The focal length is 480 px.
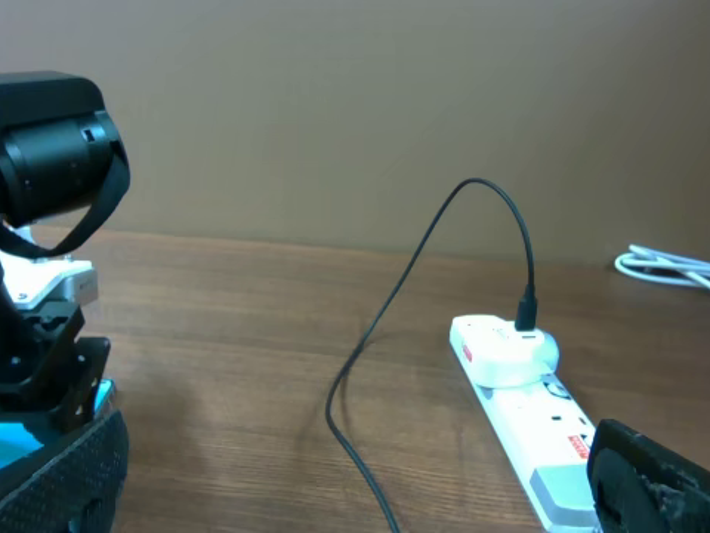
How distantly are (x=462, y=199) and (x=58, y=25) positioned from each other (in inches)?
20.75

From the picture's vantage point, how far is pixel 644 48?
0.539 meters

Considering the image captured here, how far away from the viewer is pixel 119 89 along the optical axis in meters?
0.585

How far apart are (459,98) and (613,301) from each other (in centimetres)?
29.9

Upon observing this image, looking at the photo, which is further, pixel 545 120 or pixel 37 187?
pixel 545 120

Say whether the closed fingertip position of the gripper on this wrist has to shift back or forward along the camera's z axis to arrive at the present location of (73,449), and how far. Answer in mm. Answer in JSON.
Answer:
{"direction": "back", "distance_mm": 17}

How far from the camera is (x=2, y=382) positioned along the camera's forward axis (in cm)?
23.1

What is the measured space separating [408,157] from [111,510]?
557mm

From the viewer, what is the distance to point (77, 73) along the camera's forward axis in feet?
1.901

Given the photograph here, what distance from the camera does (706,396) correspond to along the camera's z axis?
0.405m

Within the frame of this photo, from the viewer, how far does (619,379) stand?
41.9 centimetres

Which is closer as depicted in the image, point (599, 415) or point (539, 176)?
point (599, 415)

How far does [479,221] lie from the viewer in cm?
63.7

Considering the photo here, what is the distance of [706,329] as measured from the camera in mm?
510

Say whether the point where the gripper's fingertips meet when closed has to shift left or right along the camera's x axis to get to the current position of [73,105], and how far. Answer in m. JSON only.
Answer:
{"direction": "left", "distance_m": 0.139}

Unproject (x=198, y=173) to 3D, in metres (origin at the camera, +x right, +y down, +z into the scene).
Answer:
(-0.203, -0.120, 0.626)

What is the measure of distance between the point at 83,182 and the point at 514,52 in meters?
0.488

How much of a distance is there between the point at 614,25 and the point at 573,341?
0.357m

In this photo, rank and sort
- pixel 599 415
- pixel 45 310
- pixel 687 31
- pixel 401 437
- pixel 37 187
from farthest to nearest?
pixel 687 31, pixel 599 415, pixel 401 437, pixel 45 310, pixel 37 187

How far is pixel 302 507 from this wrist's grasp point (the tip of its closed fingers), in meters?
0.225

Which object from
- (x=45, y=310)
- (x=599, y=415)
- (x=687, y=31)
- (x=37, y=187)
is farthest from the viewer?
(x=687, y=31)

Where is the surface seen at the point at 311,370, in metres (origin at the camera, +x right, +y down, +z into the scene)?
(-0.037, 0.088, 0.406)

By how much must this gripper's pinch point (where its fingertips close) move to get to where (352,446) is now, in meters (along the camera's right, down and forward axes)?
(-0.002, 0.091, 0.239)

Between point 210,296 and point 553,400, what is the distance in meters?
0.343

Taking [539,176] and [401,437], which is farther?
[539,176]

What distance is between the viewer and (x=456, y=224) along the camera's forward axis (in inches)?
25.20

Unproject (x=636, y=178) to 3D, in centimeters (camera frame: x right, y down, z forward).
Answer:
(35.9, -11.2, 60.3)
